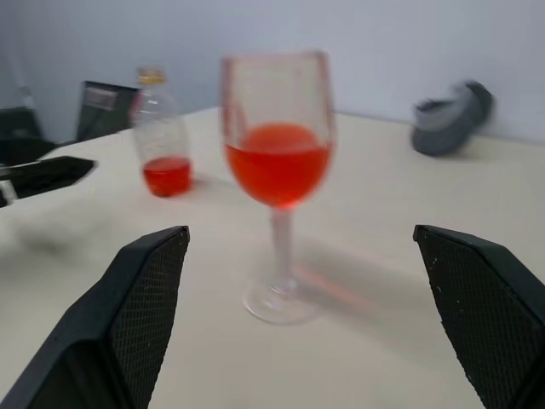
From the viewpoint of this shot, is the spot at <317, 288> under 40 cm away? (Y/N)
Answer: Y
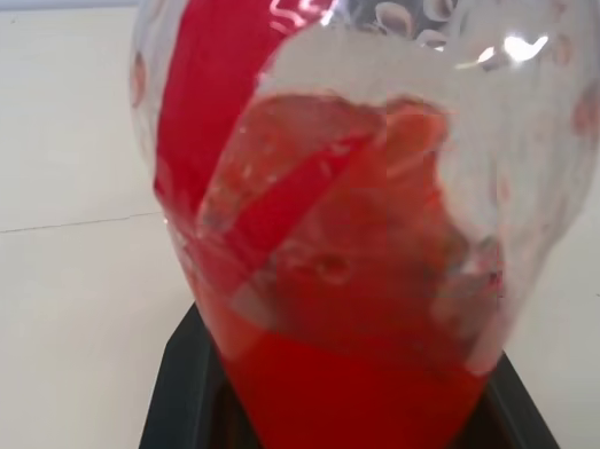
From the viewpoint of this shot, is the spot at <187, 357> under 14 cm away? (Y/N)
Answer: Y
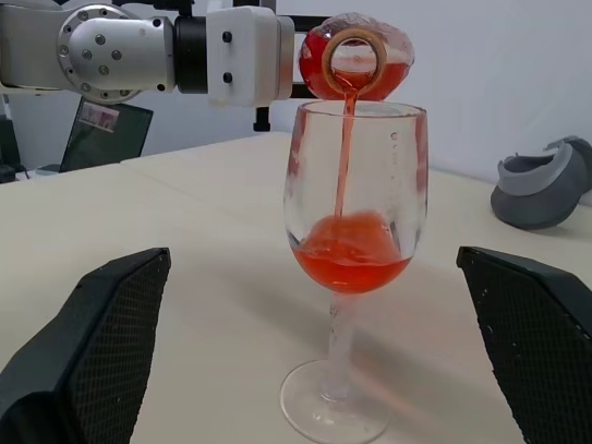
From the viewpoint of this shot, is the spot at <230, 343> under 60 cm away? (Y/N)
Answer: Y
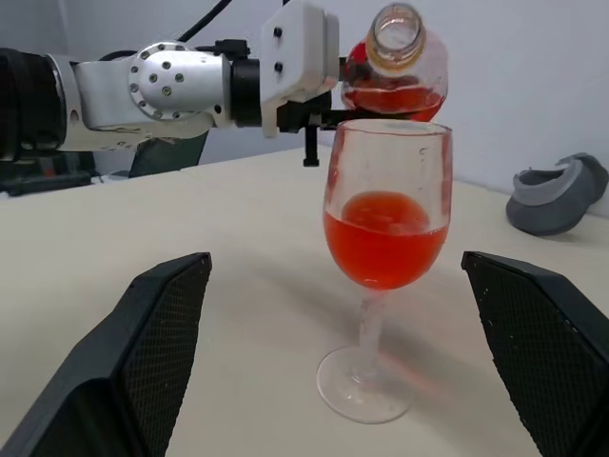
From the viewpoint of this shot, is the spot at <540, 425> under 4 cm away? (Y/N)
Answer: N
